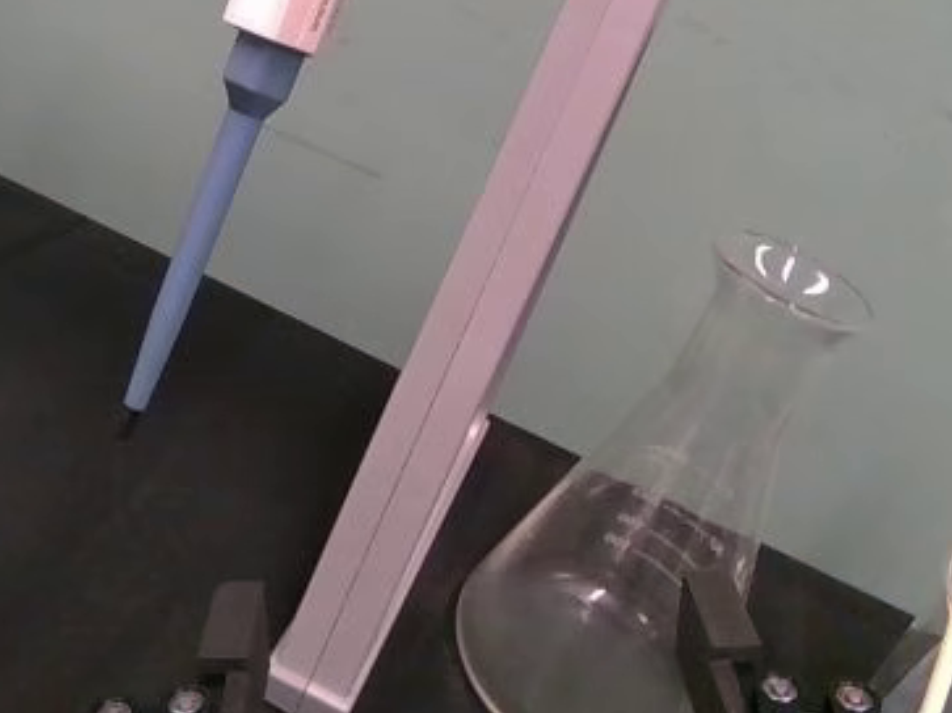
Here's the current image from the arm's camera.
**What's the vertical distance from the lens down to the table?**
It's 23.6cm up.

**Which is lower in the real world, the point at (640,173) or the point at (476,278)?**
It's the point at (640,173).

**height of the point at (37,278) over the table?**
Its height is 0.0cm.

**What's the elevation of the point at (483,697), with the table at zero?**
It's 0.0cm up.

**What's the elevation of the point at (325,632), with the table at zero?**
It's 2.7cm up.

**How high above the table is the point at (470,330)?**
Its height is 11.5cm.

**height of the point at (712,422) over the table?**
It's 10.8cm up.

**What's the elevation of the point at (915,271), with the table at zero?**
Its height is 5.8cm.

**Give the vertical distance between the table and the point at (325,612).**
Its height is 3.2cm.

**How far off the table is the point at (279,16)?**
It's 17.2cm up.

